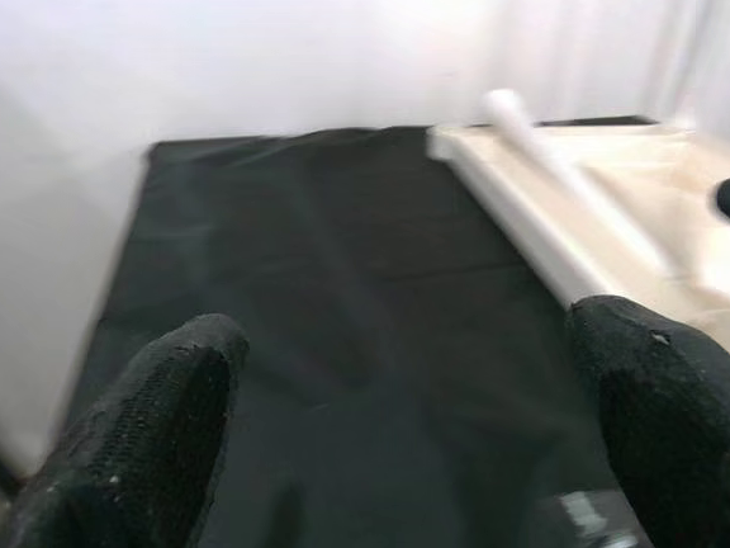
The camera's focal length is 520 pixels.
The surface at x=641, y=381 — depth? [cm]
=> ~7.4 cm.
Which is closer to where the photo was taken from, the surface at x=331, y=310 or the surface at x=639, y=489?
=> The surface at x=639, y=489.
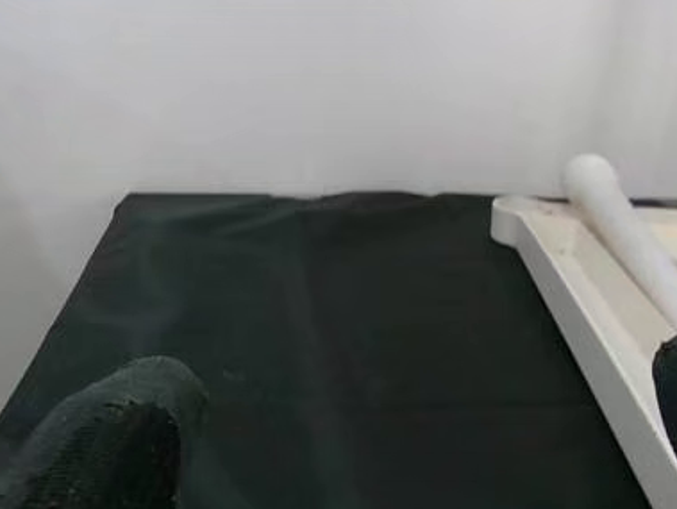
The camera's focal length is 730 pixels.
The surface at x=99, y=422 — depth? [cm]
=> ~7.8 cm.
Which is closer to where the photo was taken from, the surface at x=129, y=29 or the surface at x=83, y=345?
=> The surface at x=83, y=345.
